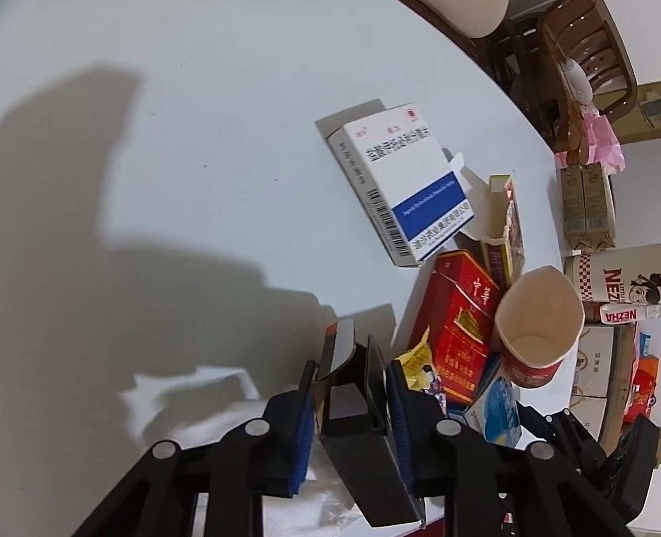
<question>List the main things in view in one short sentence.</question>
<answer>In view are a white and blue box, a red box, a paper cup, a dark open carton, other small packages, a table, a wooden chair and a robot gripper.</answer>
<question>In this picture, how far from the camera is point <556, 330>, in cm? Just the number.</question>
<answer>16.8</answer>
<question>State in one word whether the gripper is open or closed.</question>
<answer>Open</answer>
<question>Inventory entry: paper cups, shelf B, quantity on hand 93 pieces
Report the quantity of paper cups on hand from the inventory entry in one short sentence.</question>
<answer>There are 93 pieces on hand.</answer>
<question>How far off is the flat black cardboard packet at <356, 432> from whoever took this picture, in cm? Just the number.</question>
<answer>9.1</answer>
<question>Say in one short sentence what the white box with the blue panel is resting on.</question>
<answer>The white box with the blue panel is resting on a white table.</answer>
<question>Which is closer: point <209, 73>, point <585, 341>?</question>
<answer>point <209, 73></answer>
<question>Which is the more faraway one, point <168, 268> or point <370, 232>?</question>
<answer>point <370, 232></answer>
